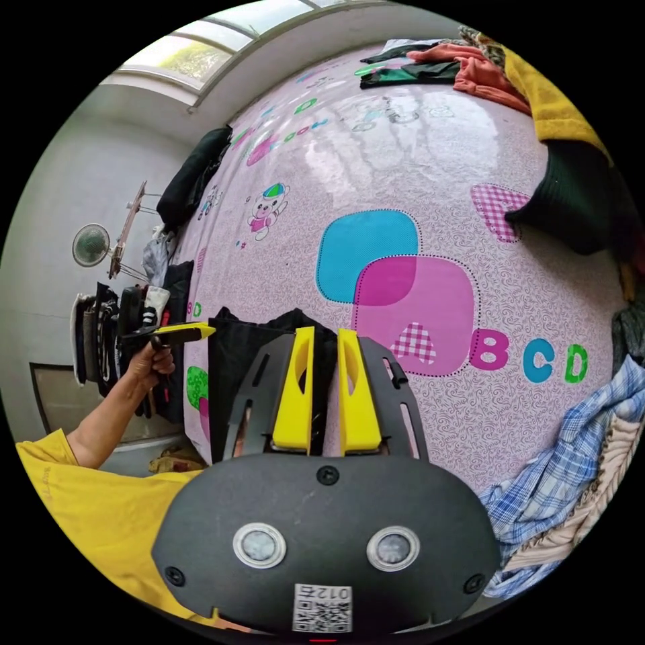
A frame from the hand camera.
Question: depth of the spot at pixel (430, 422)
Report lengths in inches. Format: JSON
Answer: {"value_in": 6.3}

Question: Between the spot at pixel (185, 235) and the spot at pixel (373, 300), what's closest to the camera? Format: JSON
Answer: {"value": "spot at pixel (373, 300)"}

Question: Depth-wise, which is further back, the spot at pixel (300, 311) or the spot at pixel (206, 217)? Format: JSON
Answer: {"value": "spot at pixel (206, 217)"}

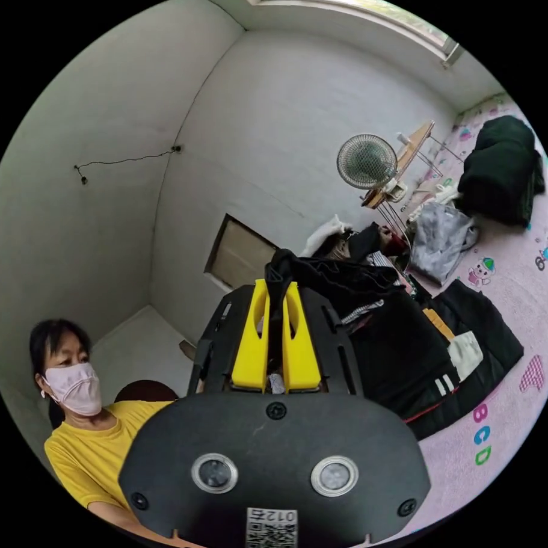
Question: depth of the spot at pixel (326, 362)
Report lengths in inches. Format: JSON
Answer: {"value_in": 2.5}

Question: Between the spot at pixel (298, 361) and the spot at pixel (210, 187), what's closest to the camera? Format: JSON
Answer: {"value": "spot at pixel (298, 361)"}

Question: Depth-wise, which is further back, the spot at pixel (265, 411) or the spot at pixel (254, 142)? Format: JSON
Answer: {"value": "spot at pixel (254, 142)"}

